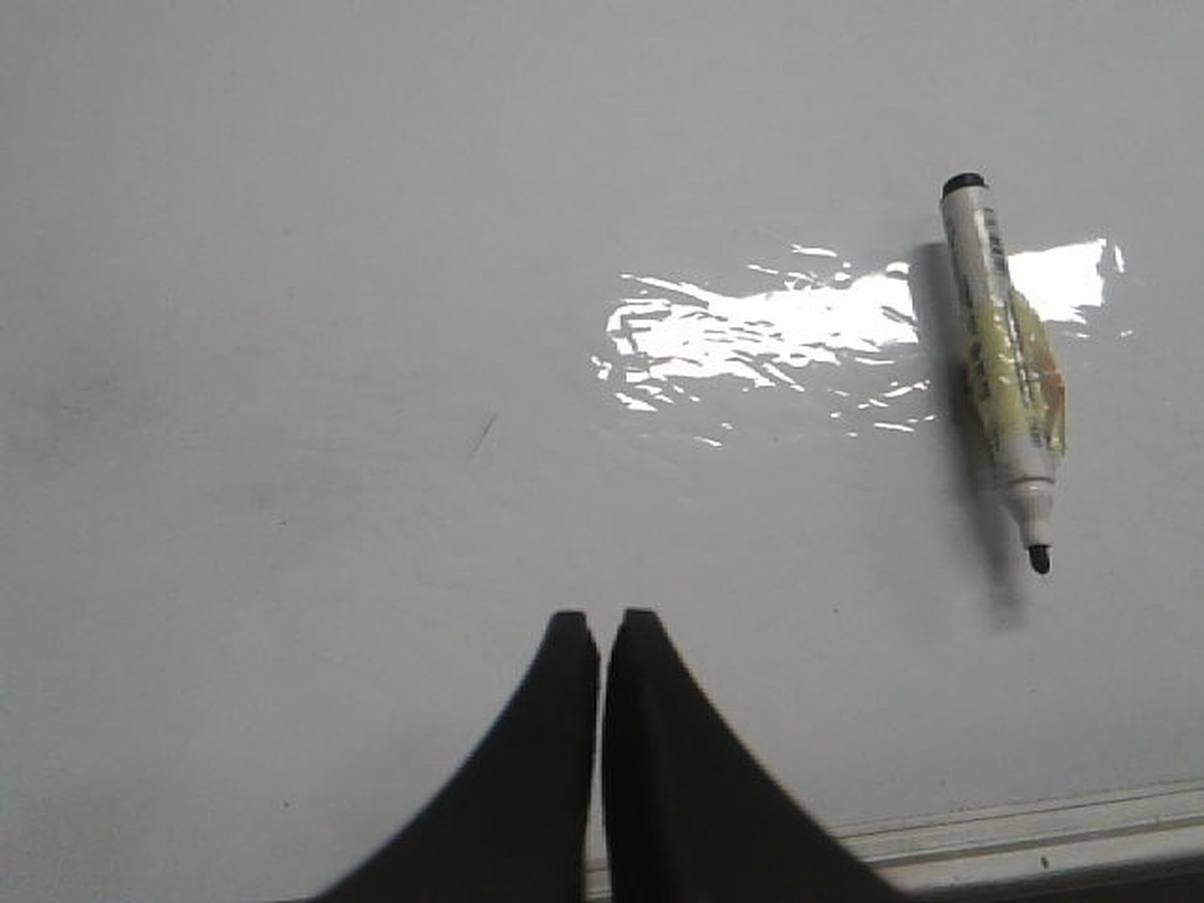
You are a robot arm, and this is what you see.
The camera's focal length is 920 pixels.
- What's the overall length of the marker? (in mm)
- 102 millimetres
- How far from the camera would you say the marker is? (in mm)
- 251 millimetres
